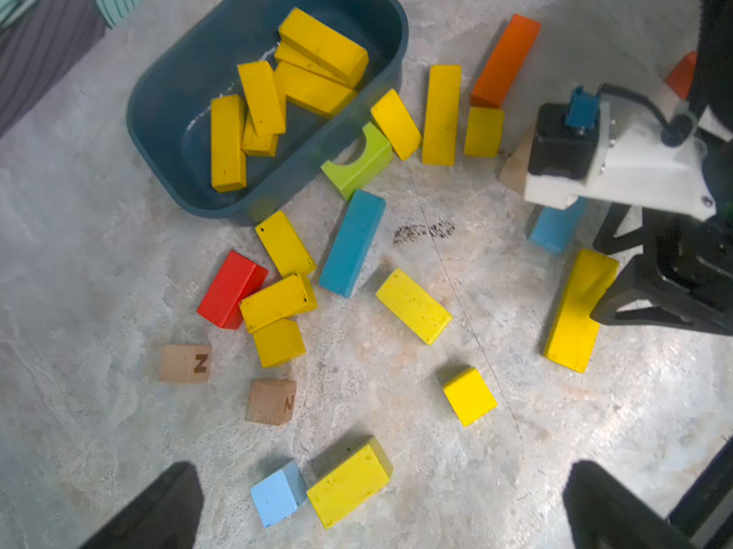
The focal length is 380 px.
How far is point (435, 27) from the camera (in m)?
0.376
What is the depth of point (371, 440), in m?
0.291
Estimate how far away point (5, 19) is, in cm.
38.8
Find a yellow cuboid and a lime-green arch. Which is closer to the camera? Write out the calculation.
Yellow cuboid: pixel (348, 481), depth ≈ 27.8 cm
Lime-green arch: pixel (357, 160), depth ≈ 32.8 cm
Depths: 27.8 < 32.8
Closer: yellow cuboid
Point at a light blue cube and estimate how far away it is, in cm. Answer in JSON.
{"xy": [279, 492], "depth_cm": 28.2}
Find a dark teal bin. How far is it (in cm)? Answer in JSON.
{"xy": [153, 111], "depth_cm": 34.6}
